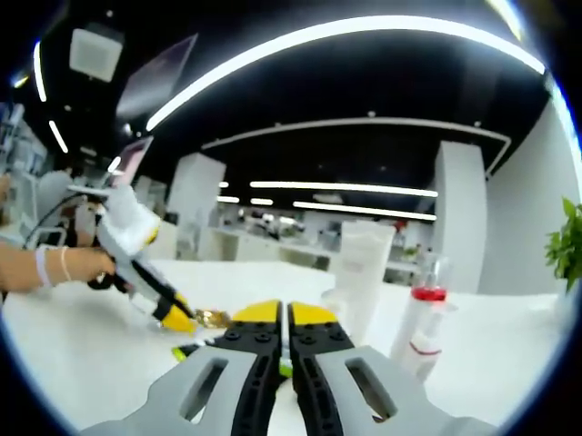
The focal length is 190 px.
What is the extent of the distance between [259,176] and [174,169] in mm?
2291

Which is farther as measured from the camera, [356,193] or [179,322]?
[356,193]

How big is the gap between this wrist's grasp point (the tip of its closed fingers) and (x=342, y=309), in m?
0.037

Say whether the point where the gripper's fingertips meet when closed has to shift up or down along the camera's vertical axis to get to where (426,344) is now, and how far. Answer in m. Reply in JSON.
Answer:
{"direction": "down", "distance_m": 0.050}

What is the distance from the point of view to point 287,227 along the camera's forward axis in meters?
4.514

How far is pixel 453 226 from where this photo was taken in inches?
71.58

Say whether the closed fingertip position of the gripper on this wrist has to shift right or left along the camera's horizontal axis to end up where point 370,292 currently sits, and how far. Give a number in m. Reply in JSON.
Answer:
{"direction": "right", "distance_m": 0.073}

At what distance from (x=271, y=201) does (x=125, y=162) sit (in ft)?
14.026

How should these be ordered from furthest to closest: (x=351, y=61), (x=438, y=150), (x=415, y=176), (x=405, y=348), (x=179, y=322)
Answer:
(x=415, y=176) → (x=438, y=150) → (x=351, y=61) → (x=179, y=322) → (x=405, y=348)

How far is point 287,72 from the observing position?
1928 mm

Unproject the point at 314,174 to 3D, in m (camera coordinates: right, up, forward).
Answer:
(0.620, 1.013, 4.455)

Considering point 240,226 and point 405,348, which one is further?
point 240,226

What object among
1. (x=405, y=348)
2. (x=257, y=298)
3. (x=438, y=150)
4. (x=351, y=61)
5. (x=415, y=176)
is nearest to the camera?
(x=405, y=348)

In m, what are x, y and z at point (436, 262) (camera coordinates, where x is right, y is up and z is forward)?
(0.146, -0.044, 0.144)

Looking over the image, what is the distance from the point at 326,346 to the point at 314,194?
4686 mm

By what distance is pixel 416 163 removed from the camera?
304.5 cm

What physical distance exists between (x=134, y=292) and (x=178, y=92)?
302.0 centimetres

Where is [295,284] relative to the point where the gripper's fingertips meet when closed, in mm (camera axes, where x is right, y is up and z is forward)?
(13, -169, 491)

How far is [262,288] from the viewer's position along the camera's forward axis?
519 mm

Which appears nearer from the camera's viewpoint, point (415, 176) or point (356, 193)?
point (415, 176)

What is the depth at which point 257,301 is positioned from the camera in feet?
1.348

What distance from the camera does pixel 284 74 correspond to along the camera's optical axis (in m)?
1.981

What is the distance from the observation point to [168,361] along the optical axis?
0.135m

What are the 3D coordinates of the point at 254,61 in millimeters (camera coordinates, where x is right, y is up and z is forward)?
(-348, 1618, 1487)

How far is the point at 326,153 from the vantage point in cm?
373.6

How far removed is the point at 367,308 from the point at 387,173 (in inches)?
166.98

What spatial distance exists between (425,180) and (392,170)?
0.860 m
